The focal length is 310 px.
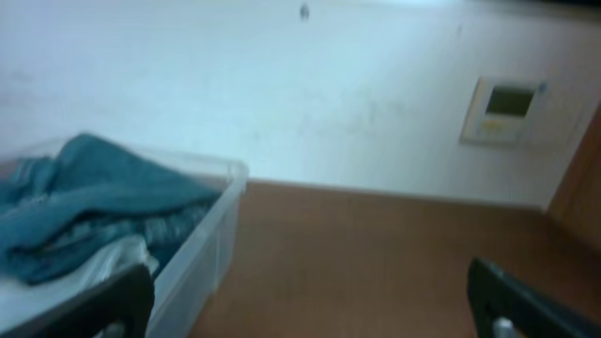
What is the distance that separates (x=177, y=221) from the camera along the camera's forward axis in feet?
0.961

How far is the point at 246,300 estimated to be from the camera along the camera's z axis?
366 millimetres

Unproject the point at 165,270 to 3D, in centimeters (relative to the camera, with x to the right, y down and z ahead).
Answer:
(-9.6, 7.5, 22.0)

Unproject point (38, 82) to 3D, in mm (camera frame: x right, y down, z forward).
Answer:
(-503, -167, 586)

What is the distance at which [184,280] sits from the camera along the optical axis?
0.744ft

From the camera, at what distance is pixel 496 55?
554 mm

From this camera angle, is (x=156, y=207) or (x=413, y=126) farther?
(x=413, y=126)

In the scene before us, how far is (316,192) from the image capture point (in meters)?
0.642

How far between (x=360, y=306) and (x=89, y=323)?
35.8cm

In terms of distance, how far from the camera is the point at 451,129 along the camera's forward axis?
0.613m

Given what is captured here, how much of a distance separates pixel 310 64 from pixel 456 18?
269 millimetres

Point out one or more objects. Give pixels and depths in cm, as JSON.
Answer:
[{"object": "small wall panel", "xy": [507, 108], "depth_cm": 58.5}]

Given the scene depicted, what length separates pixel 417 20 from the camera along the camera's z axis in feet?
1.760

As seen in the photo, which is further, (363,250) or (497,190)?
(497,190)

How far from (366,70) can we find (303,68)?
0.390 ft

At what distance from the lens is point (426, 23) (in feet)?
1.764

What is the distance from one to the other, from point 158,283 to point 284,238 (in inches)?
11.31

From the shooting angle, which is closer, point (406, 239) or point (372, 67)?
point (406, 239)
